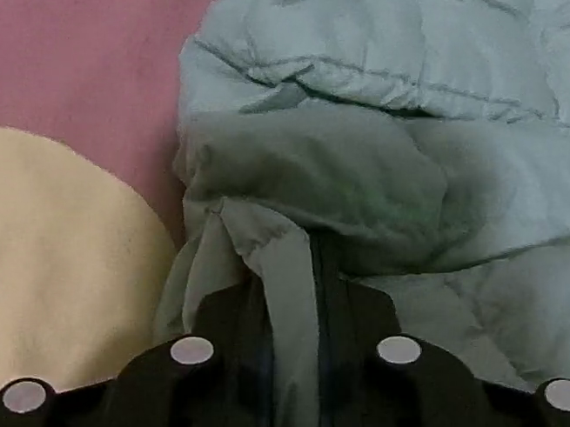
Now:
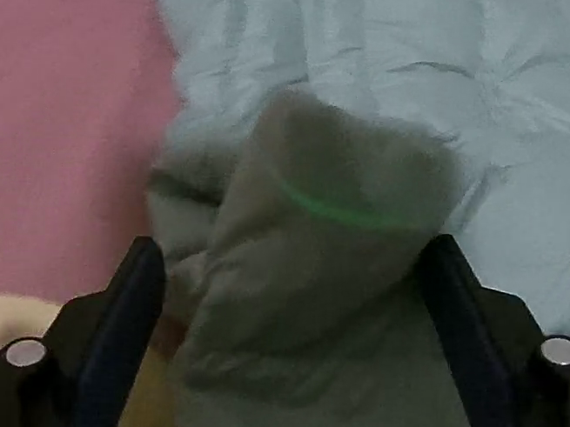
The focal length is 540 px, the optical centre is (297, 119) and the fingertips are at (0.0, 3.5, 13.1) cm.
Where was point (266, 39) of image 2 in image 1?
out of view
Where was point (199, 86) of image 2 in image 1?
out of view
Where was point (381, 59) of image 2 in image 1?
out of view
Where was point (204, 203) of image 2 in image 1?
[235, 67]
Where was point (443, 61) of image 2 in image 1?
out of view
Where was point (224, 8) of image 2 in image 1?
out of view
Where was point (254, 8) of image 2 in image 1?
out of view
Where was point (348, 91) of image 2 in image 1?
[395, 2]
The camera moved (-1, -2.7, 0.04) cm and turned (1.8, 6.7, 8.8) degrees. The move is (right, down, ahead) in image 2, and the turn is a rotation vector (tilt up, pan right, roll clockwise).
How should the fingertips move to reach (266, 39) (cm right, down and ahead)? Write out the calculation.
Match in image 1: out of view, so can't triangulate
Depth ~ 17.0 cm
Right of the camera = (x - centre x) * depth / focal length = (266 - 297) * 17.0 / 540 = -1.0 cm
Down from the camera = (y - centre y) * depth / focal length = (39 - 119) * 17.0 / 540 = -2.5 cm
From the fingertips = (right, down, depth) - fingertips = (-1.0, -2.5, 17.0) - (0.0, 3.5, 13.1) = (-1.0, -6.0, 3.9) cm
Between the fingers? no
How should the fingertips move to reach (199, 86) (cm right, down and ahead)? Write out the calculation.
Match in image 1: out of view, so can't triangulate
Depth ~ 15.0 cm
Right of the camera = (x - centre x) * depth / focal length = (199 - 297) * 15.0 / 540 = -2.7 cm
Down from the camera = (y - centre y) * depth / focal length = (86 - 119) * 15.0 / 540 = -0.9 cm
From the fingertips = (right, down, depth) - fingertips = (-2.7, -0.9, 15.0) - (0.0, 3.5, 13.1) = (-2.7, -4.4, 1.9) cm
Between the fingers? no
